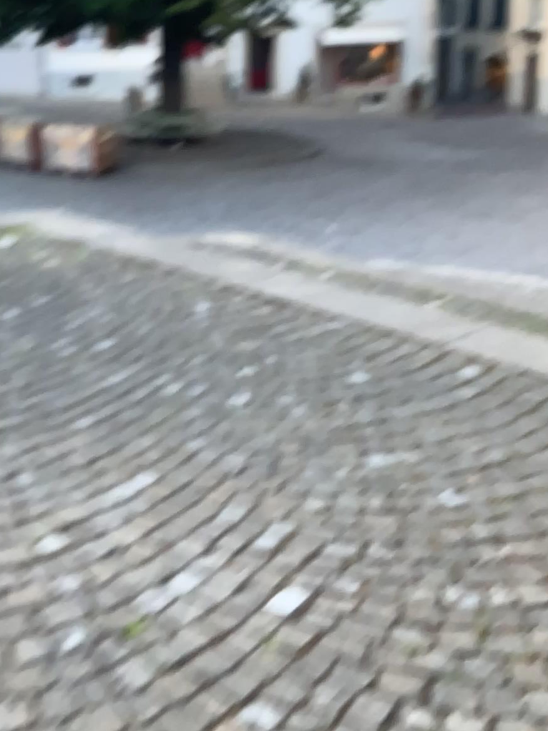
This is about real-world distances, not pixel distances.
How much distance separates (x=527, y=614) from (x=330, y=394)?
1355 millimetres

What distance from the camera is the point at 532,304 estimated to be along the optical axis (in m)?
4.27

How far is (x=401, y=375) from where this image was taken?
3.63 m

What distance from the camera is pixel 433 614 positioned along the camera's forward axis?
2.25 m

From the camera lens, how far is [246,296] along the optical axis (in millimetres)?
4553

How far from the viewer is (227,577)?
7.92 ft

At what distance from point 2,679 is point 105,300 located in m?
2.60

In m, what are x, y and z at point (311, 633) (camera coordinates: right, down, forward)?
(0.08, 0.56, 2.19)

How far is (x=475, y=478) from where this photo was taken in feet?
9.42

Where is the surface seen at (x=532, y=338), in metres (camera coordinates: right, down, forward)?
(1.00, -0.11, 3.96)

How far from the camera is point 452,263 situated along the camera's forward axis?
4.60 m

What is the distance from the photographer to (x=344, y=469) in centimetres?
294

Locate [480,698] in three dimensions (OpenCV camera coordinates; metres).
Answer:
(0.39, 0.62, 1.98)

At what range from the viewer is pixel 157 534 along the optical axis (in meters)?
2.61

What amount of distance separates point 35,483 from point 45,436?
12.8 inches
